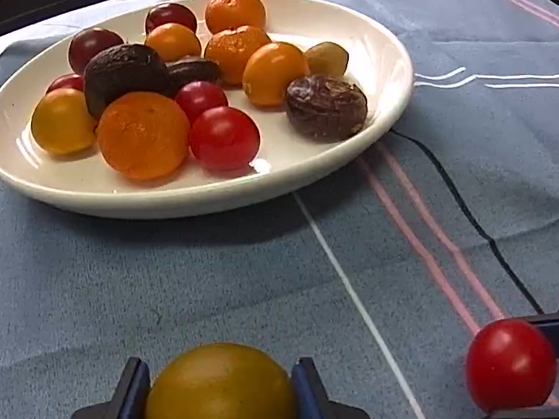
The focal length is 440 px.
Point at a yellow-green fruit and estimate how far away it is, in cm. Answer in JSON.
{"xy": [222, 410], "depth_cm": 9.7}
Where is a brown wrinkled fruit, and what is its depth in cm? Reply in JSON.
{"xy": [326, 107], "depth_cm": 19.6}
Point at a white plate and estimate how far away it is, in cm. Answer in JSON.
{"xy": [194, 191], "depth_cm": 15.9}
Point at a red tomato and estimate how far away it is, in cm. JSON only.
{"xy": [511, 365], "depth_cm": 10.0}
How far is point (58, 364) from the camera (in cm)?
15.7
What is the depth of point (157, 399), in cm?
10.4
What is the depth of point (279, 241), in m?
0.186
